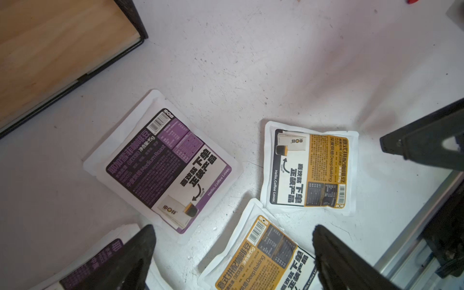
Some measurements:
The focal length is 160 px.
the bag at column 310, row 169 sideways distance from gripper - 9 cm to the right
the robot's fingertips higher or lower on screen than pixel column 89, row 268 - higher
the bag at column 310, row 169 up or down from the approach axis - down
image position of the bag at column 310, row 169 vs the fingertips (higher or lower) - higher
